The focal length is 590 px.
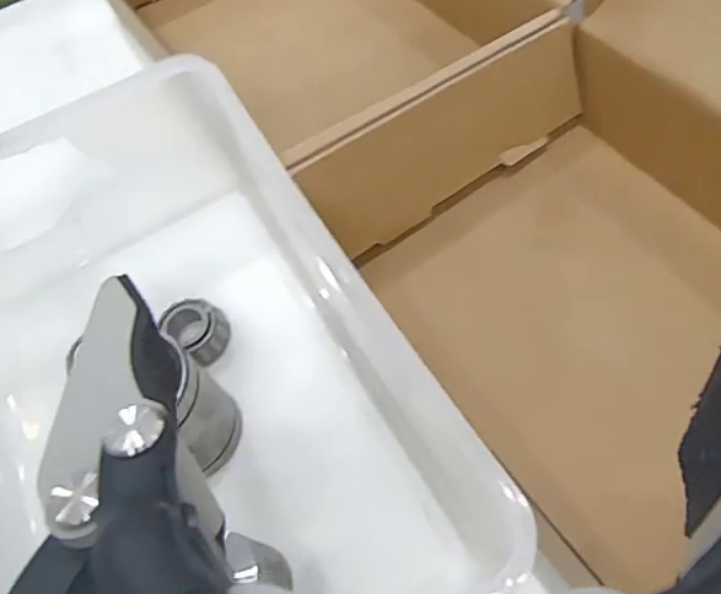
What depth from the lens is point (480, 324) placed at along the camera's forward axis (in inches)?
12.53

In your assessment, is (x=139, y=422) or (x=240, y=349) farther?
(x=240, y=349)

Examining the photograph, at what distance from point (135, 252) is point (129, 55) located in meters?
0.200

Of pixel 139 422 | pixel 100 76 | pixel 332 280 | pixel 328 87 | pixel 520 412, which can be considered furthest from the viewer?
pixel 100 76

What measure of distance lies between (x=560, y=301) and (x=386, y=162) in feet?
0.403

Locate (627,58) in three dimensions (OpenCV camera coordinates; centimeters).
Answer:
(15.0, -13.7, 30.8)

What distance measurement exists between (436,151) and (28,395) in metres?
0.260

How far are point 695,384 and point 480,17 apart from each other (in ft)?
0.963

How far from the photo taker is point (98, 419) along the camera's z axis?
9.3cm

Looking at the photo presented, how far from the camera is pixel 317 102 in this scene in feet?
1.379

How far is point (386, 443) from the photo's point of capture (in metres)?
0.299

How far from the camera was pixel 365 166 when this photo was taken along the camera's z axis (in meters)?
0.315

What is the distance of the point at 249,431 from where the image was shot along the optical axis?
31.8 cm

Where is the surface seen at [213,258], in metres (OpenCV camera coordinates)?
(-0.090, -0.024, 0.374)

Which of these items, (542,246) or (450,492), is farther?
(542,246)

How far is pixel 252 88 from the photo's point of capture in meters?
0.438

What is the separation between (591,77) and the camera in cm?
34.1

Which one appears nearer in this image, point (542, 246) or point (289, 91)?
point (542, 246)

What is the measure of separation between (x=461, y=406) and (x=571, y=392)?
0.057 metres

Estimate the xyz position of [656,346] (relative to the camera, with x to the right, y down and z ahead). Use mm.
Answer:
(154, 28, 292)

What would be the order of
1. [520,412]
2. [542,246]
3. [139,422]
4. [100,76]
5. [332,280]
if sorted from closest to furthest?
1. [139,422]
2. [332,280]
3. [520,412]
4. [542,246]
5. [100,76]

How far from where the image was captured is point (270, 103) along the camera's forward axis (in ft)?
1.403

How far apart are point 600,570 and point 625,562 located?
0.012 m
